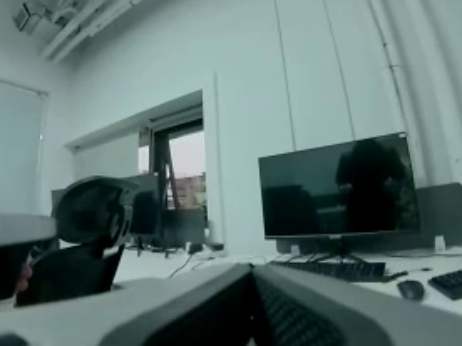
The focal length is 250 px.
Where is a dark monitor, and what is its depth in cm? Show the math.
Pixel: (349, 188)
Endpoints: (261, 193), (413, 183)
Span in pixels = √((413 - 261)² + (193 - 183)²) = 152 px
Real span ≈ 60.7 cm
Depth = focal length · real span / span in pixels = 250 · 60.7 / 152 = 99.8 cm
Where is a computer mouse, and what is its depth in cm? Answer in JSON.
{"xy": [412, 290], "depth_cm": 50.1}
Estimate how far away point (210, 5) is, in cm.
173.7
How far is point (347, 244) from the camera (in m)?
0.990
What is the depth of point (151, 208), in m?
1.332
